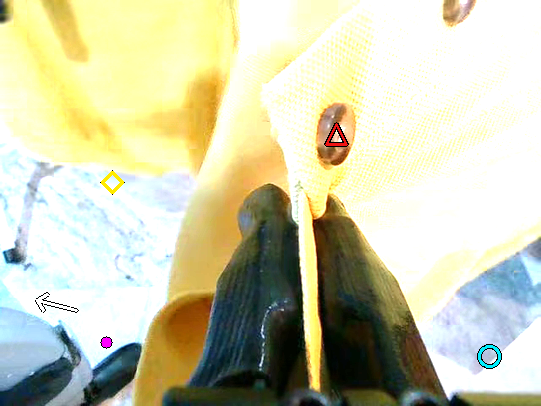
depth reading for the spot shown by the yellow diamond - 94.9 cm
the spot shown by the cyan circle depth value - 85.4 cm
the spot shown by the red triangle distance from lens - 6.4 cm
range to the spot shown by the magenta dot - 73.6 cm
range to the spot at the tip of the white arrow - 76.2 cm
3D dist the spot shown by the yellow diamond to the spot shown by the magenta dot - 42.4 cm
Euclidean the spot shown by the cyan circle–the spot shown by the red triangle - 104.0 cm
